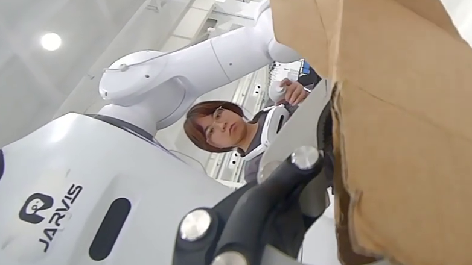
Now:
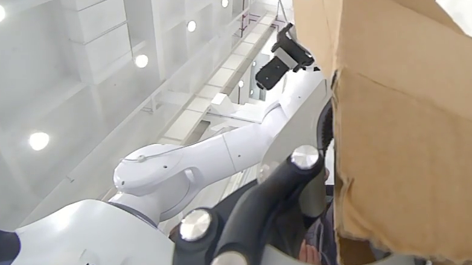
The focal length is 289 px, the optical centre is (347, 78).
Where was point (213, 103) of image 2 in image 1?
[218, 1]
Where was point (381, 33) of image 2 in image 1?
moved
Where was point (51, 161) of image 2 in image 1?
[69, 60]
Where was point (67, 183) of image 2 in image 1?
[89, 80]
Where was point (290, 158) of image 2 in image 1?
on the gripper
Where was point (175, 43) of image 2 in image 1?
out of view
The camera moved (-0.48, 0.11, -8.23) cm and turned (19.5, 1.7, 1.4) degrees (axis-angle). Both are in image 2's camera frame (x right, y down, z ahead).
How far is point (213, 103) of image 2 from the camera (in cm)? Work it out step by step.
Same point in image 1: (218, 1)
Lens distortion: small
With the camera's turn undone = (218, 1) rotated by (-19.5, -1.7, -1.4) degrees = (211, 104)
Disparity in x = 211 − 213 = -2 px, too small to triangulate
Depth ≈ 558.0 cm
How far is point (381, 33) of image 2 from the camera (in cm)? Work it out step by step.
Same point in image 1: it moved, so can't triangulate
Depth ≈ 10.9 cm
